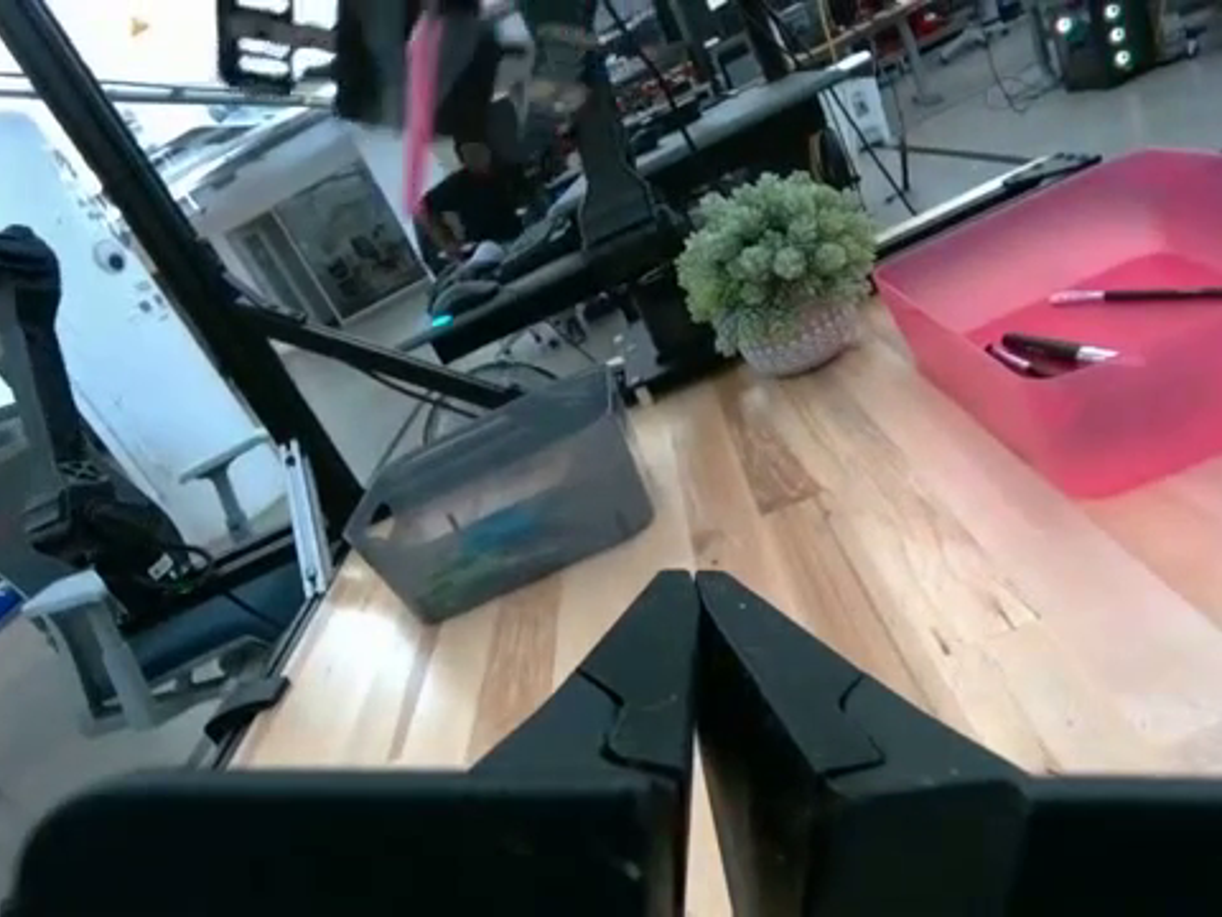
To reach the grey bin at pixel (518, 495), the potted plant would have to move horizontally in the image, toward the left.
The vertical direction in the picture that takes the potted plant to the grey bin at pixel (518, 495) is down.
